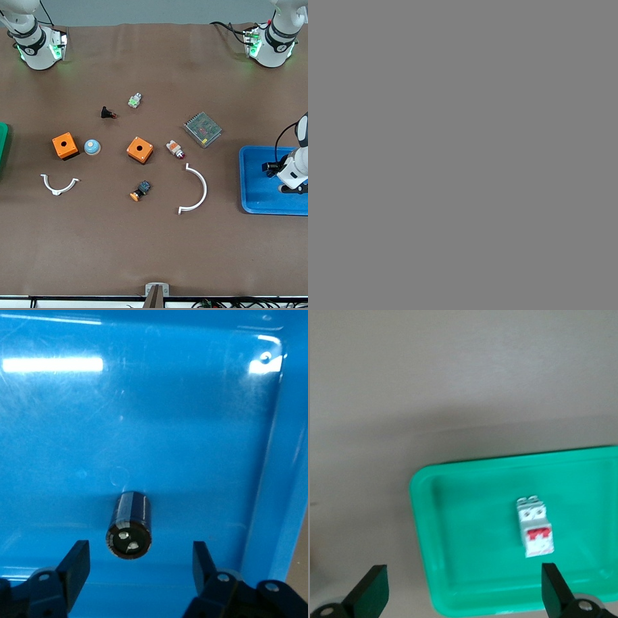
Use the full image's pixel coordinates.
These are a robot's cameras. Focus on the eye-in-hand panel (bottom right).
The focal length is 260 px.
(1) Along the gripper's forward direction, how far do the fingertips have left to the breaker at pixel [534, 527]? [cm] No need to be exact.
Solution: 18 centimeters
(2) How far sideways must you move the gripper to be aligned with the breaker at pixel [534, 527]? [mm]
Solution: right by 83 millimeters
